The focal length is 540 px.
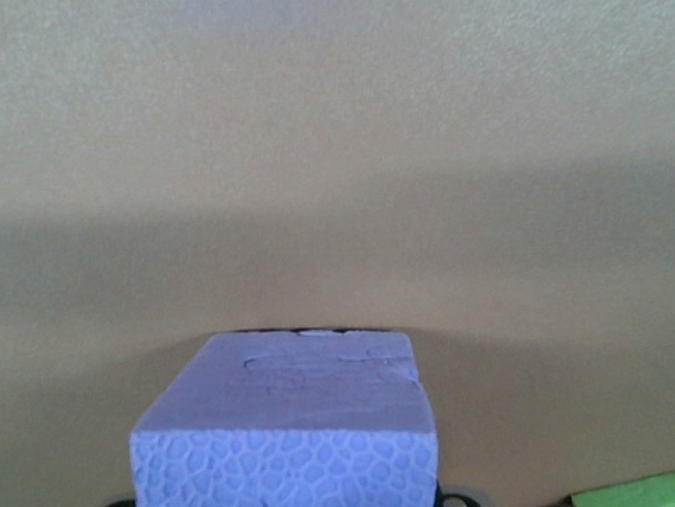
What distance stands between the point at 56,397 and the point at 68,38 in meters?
0.109

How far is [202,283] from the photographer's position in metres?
0.161

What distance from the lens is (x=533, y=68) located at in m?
0.148

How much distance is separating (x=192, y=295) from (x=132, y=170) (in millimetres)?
40

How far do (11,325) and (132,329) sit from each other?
38 mm

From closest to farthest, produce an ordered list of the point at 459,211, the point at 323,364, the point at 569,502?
the point at 323,364 < the point at 459,211 < the point at 569,502

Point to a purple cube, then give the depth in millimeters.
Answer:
(284, 438), 99 millimeters

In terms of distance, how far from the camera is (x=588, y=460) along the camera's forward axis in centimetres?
17.6

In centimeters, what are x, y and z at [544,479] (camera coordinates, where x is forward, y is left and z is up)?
(17.8, -6.9, -7.6)

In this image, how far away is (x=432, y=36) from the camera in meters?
0.146

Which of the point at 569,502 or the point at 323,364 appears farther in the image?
the point at 569,502

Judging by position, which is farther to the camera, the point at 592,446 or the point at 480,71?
the point at 592,446

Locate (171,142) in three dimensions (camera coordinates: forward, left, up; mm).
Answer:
(153, 47, 31)

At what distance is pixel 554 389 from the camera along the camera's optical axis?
170mm

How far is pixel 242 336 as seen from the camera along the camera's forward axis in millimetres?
158

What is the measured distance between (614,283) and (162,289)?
13.6 cm

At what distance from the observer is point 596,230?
0.518 ft

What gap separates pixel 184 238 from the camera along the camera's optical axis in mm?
158
